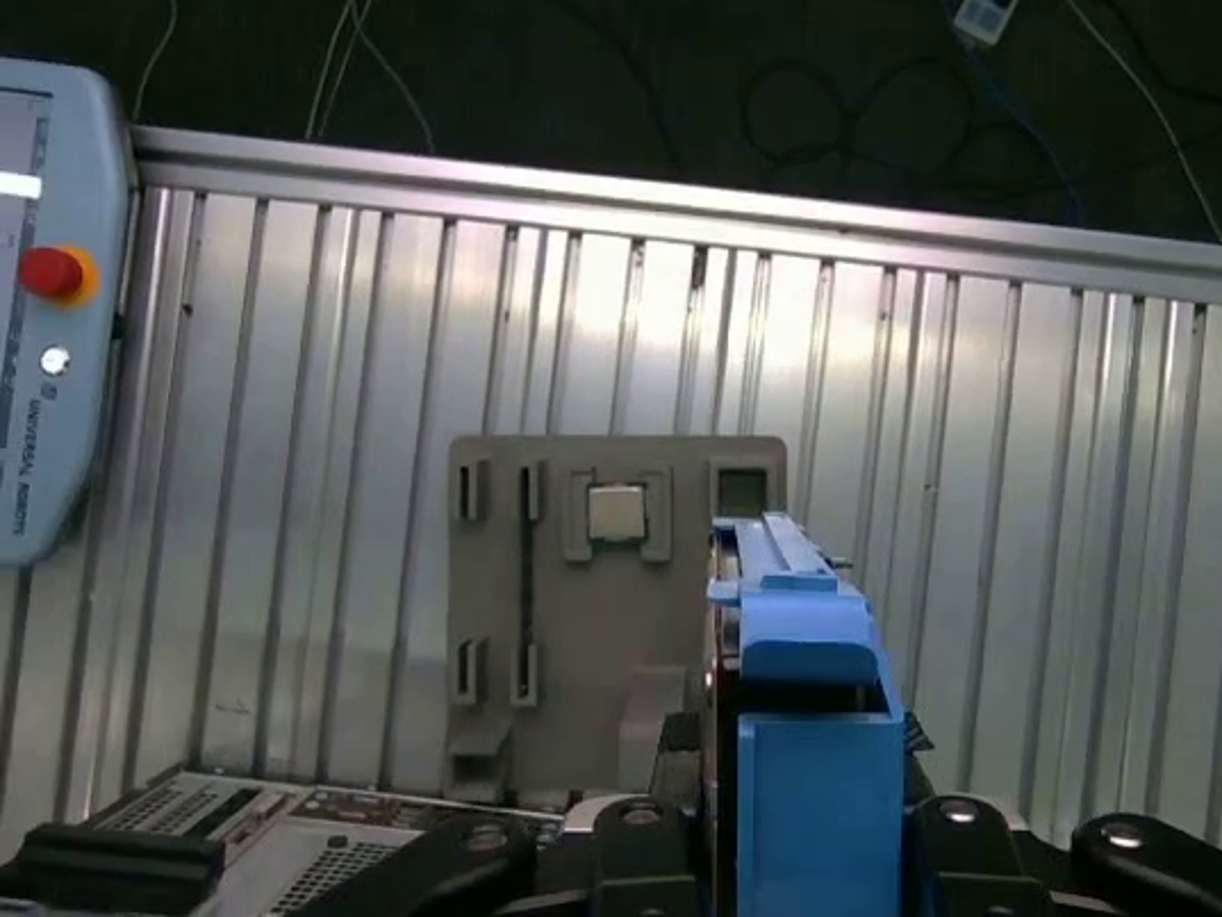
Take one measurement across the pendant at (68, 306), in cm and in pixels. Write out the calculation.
True span: about 27.2 cm
Opposite edges: (68, 67), (68, 526)
Span in pixels = 526 - 67 = 459 px
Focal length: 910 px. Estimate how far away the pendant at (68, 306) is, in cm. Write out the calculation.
Depth = focal length * true span / span in pixels = 910 * 27.2 / 459 = 53.9 cm
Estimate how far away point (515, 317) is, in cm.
56.7
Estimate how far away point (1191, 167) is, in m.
1.406
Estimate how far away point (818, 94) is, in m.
1.412
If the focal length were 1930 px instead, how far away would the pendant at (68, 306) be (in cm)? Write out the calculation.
Depth = focal length * true span / span in pixels = 1930 * 27.2 / 459 = 114.4 cm
